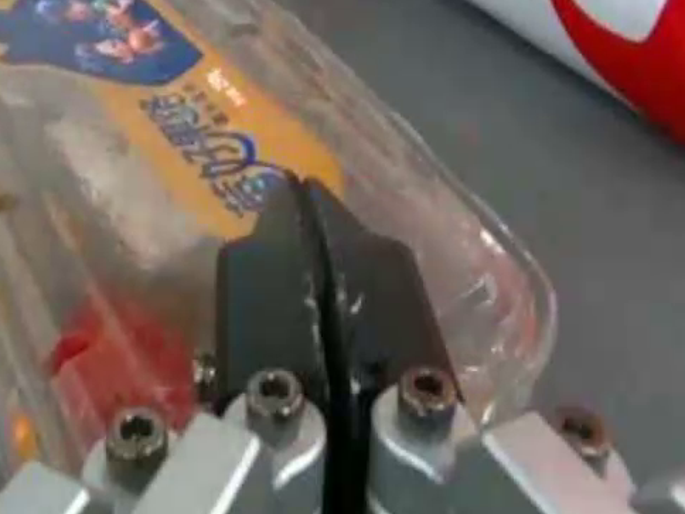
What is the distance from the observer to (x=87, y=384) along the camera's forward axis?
5.69 inches

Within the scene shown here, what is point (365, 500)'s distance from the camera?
3.99 inches

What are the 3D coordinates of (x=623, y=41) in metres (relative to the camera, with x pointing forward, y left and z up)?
(0.270, -0.102, 0.060)

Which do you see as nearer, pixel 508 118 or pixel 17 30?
pixel 17 30

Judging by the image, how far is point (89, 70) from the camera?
0.21 m

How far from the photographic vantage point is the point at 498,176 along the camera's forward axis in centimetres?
24.5

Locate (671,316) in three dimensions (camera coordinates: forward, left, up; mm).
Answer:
(216, -94, -13)

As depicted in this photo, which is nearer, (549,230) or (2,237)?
(2,237)

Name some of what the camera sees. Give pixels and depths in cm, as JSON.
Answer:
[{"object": "tray", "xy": [101, 70], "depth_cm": 21.4}]

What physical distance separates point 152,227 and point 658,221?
0.17m

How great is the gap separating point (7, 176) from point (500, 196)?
0.507 feet

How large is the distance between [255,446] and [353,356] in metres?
0.03

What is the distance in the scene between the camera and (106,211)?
178 millimetres

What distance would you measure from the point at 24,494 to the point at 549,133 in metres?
0.23

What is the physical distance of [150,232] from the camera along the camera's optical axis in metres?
0.18

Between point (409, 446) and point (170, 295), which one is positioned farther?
point (170, 295)

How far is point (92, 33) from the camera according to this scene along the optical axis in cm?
22.6

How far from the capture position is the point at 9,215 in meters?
0.17
